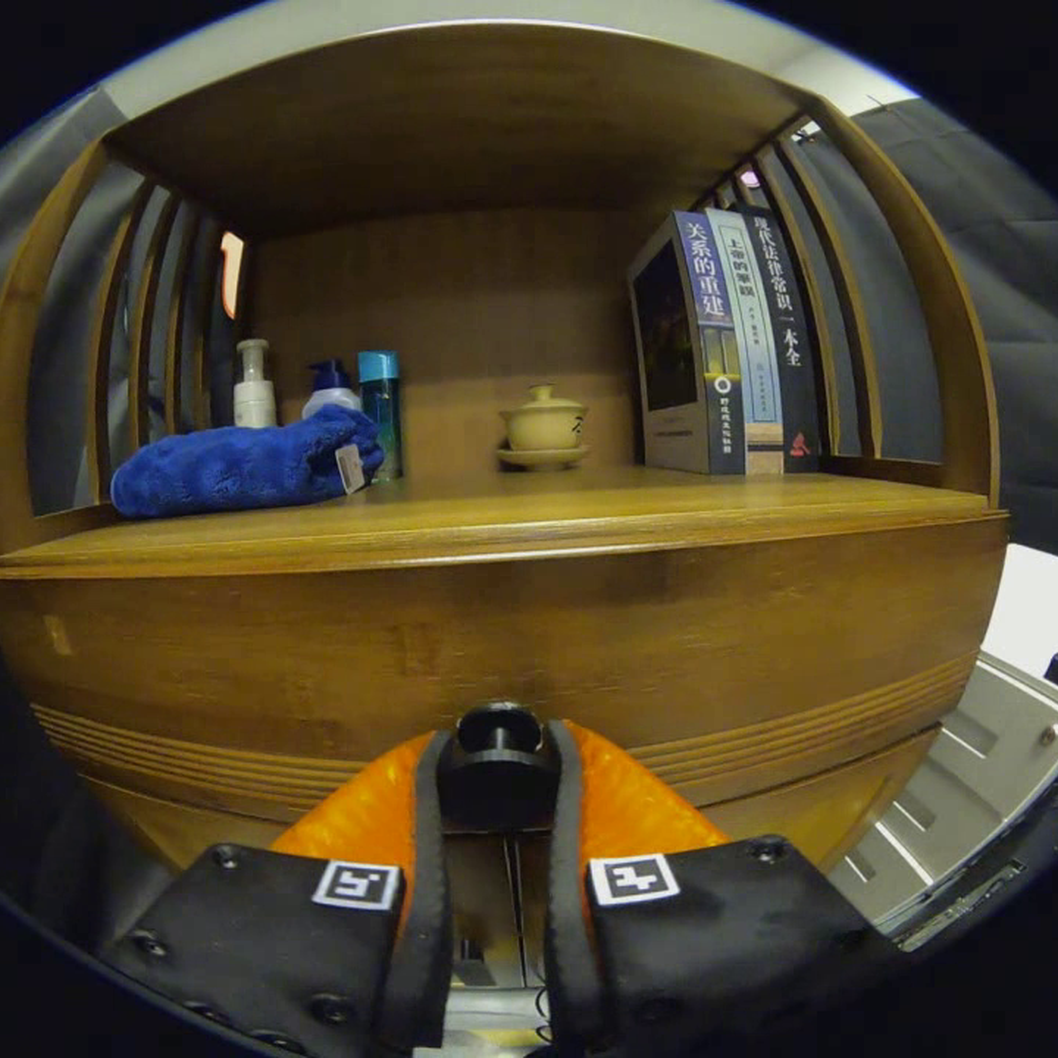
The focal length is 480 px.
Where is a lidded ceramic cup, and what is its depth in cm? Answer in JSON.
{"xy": [542, 428], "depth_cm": 45.5}
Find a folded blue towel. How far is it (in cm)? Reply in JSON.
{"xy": [238, 466], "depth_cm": 29.1}
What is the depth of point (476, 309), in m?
0.512
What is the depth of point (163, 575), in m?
0.165
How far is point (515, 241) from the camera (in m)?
0.486
